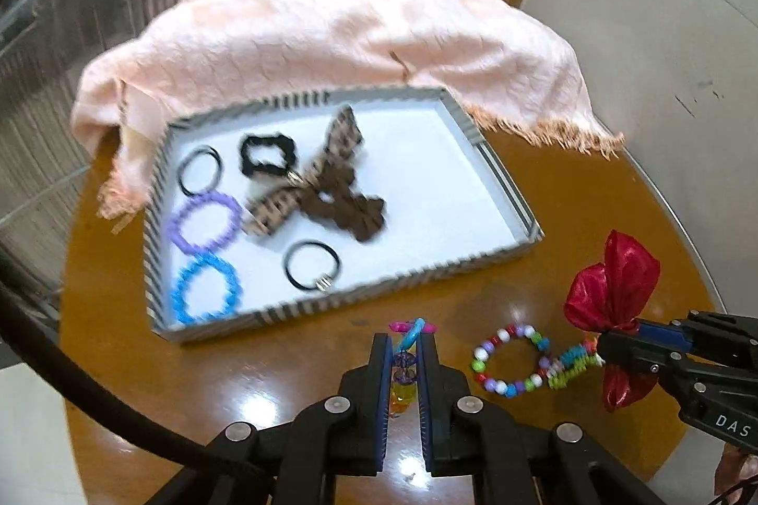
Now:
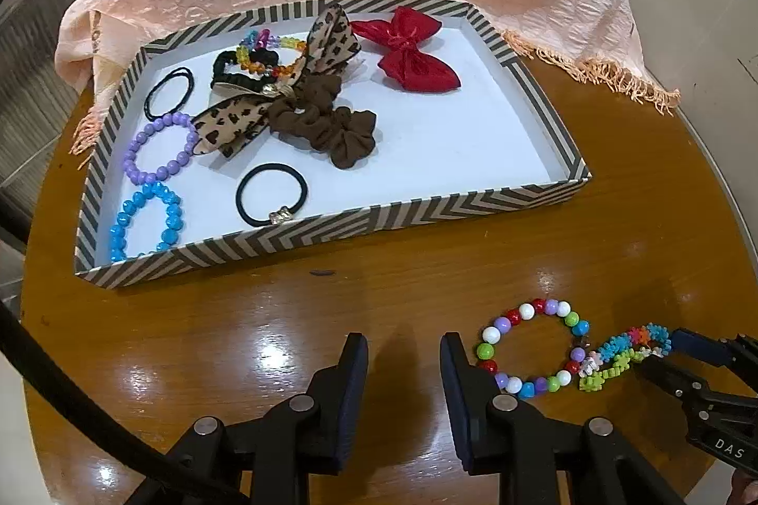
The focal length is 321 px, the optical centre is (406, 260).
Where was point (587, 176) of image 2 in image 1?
[540, 235]
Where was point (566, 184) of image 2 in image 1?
[525, 243]
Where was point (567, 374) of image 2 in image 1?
[538, 377]
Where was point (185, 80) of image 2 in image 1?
[212, 158]
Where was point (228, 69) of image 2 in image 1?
[252, 153]
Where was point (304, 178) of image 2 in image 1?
[335, 252]
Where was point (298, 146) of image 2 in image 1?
[326, 225]
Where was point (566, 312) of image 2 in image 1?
[531, 333]
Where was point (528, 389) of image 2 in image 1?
[511, 389]
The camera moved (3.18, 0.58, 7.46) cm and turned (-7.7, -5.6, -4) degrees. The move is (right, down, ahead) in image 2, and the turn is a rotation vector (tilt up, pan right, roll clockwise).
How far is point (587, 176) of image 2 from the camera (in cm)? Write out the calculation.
In image 1: (540, 235)
Lens distortion: too large to triangulate
Depth ≈ 18.3 cm
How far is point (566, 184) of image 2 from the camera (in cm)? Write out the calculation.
In image 1: (525, 243)
Lens distortion: too large to triangulate
Depth ≈ 17.7 cm
